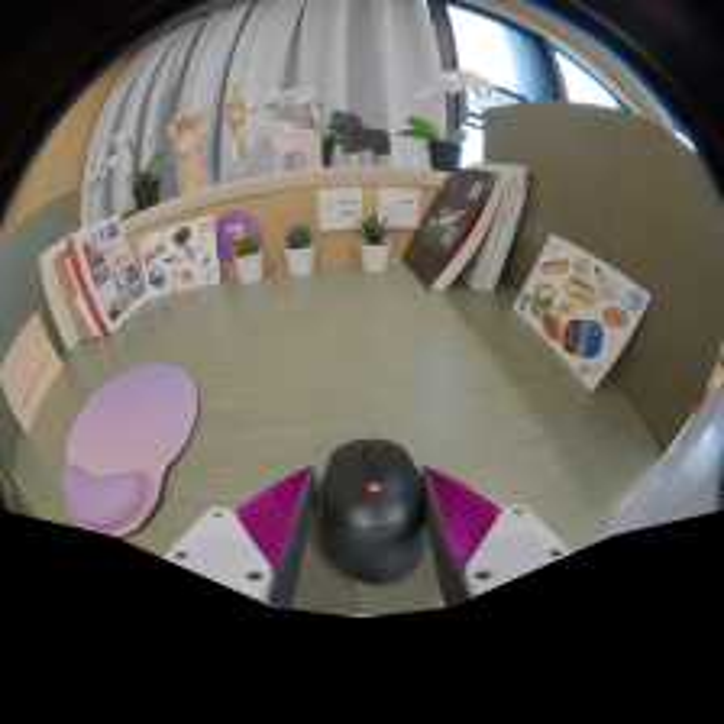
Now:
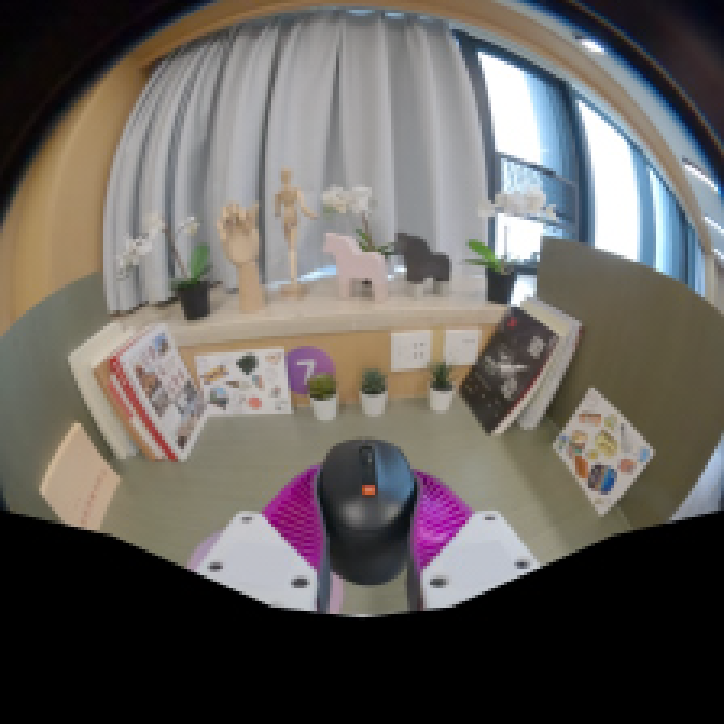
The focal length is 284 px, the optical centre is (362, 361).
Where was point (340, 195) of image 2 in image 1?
[284, 95]
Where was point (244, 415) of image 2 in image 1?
[177, 291]
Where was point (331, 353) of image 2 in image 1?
[258, 215]
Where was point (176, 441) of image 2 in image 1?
[108, 312]
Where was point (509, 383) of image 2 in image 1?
[448, 231]
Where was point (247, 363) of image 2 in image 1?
[181, 236]
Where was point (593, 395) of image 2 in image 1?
[554, 243]
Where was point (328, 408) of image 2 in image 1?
[252, 269]
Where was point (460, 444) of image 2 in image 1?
[390, 294]
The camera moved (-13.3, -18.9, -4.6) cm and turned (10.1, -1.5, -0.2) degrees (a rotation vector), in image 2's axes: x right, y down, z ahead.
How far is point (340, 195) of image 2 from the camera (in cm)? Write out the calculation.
In image 1: (284, 95)
Lens distortion: too large to triangulate
Depth ≈ 59.1 cm
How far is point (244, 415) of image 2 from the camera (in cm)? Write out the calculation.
In image 1: (177, 291)
Lens distortion: too large to triangulate
Depth ≈ 60.6 cm
